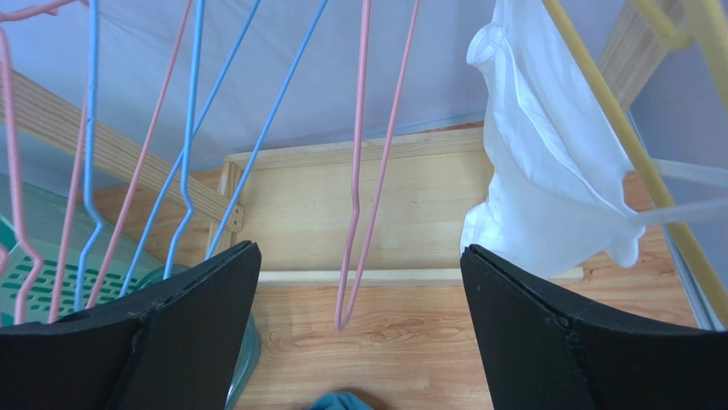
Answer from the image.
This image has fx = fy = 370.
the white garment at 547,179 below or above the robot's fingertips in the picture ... Above.
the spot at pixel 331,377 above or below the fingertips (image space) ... Below.
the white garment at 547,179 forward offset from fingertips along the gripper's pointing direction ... 13.8 centimetres.
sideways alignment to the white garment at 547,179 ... 16.5 centimetres right.
